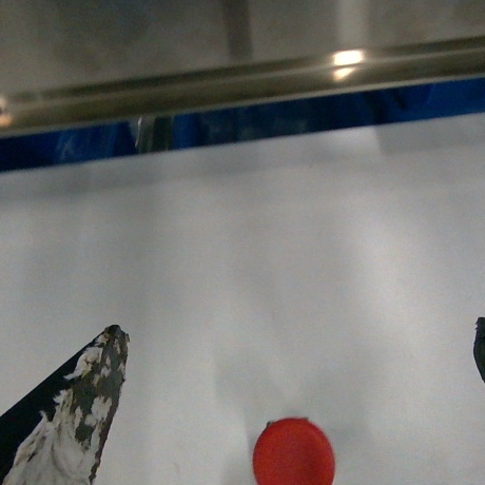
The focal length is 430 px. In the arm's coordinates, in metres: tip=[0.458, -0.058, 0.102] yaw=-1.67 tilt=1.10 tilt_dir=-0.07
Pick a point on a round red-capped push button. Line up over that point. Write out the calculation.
Round red-capped push button: pixel (292, 454)
Going straight down, the gripper lands at: (303, 421)
Error right in the picture ≈ -0.006 m
Error up in the picture ≈ -0.014 m
Picture right, in the arm's axes = (cos(yaw), sin(yaw)) = (cos(-1.67), sin(-1.67)) = (-0.099, -0.995)
Picture up, in the arm's axes = (-sin(yaw), cos(yaw)) = (0.995, -0.099)
Move = error right · picture right + error up · picture up = -0.006 · (-0.099, -0.995) + (-0.014) · (0.995, -0.099) = (-0.013, 0.007) m
Goal = tip + move = (0.458, -0.058) + (-0.013, 0.007) = (0.445, -0.051) m
Distance to move = √((-0.013)² + 0.007²) = 0.015 m
Lined up before the move (within 0.02 m)? 0.015 < 0.02, so yes
